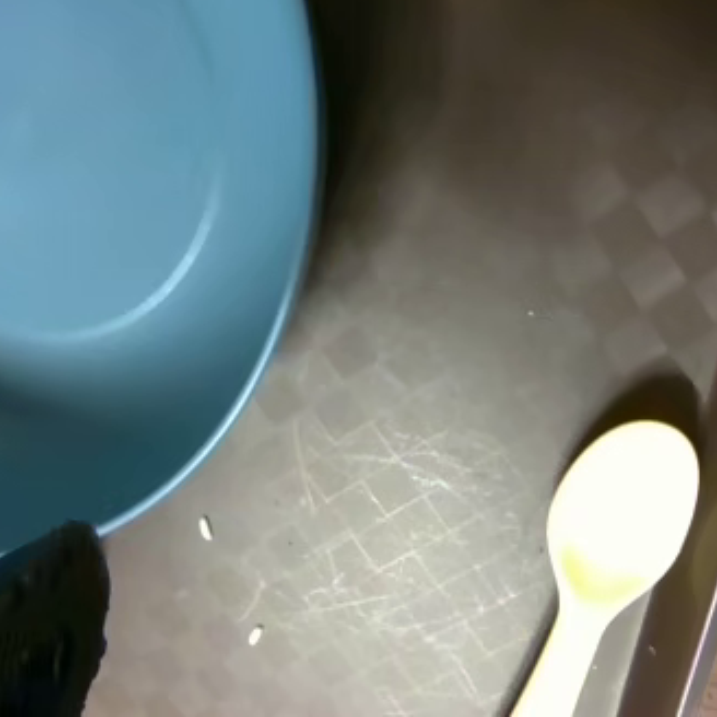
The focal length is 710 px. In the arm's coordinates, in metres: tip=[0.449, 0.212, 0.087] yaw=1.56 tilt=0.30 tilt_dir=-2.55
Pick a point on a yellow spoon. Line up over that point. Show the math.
Yellow spoon: at (626, 495)
Going straight down, the gripper lands at: (504, 393)
Error right in the picture: about 0.031 m
Error up in the picture: about -0.021 m
Picture right, in the arm's axes = (cos(yaw), sin(yaw)) = (cos(1.56), sin(1.56)) = (0.011, 1.000)
Picture up, in the arm's axes = (-sin(yaw), cos(yaw)) = (-1.000, 0.011)
Move = error right * picture right + error up * picture up = 0.031 * (0.011, 1.000) + (-0.021) * (-1.000, 0.011) = (0.021, 0.031) m
New position = tip + move = (0.449, 0.212) + (0.021, 0.031) = (0.470, 0.243) m
Length of the move = sqrt(0.021^2 + 0.031^2) = 0.037 m
Lined up before the move (within 0.02 m)? 0.037 >= 0.02, so no
